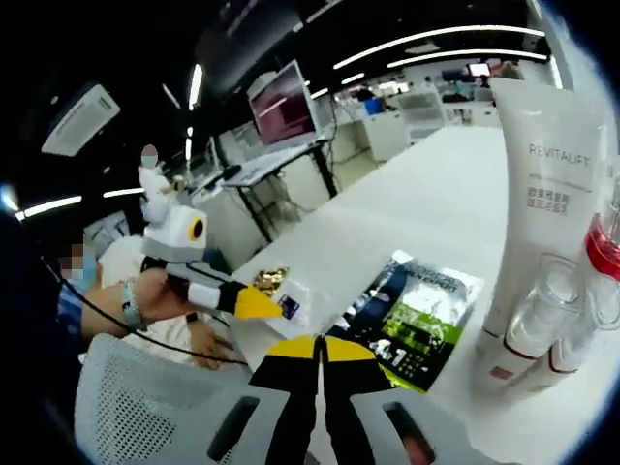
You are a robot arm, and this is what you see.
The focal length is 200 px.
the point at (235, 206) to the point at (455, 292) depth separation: 1.469 m.
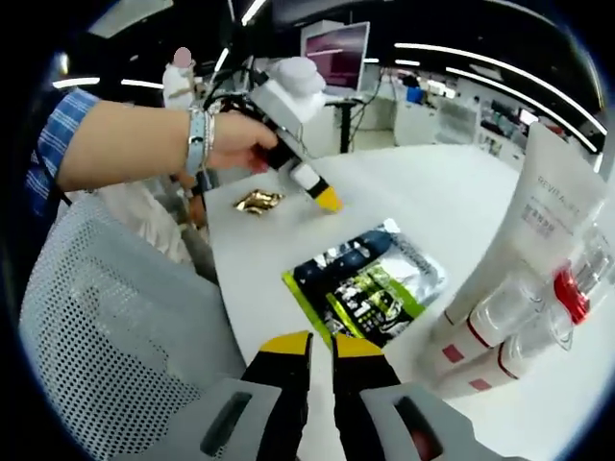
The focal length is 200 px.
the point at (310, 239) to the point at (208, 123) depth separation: 0.096 m.
